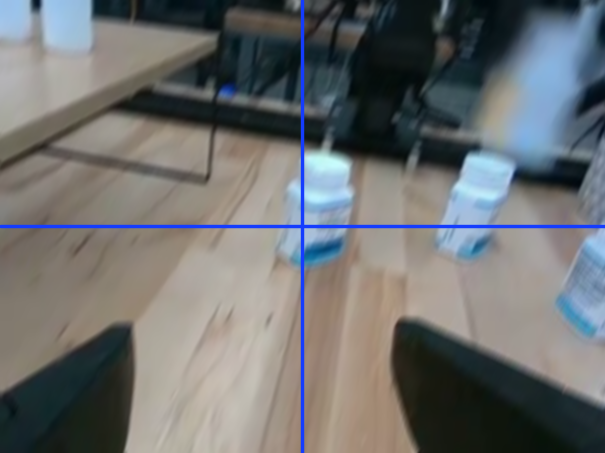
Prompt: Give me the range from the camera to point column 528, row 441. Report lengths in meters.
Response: roughly 0.071m

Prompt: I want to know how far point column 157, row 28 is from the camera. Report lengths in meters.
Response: roughly 0.509m

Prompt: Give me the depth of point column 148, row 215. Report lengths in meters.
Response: roughly 0.491m

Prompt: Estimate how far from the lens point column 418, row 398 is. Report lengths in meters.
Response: roughly 0.098m

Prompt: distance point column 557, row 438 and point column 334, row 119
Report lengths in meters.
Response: roughly 0.704m

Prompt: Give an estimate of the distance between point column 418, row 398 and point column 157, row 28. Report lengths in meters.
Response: roughly 0.488m

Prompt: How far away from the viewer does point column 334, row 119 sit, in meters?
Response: roughly 0.751m

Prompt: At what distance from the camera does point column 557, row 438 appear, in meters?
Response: roughly 0.067m

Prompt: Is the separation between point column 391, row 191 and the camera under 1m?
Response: yes

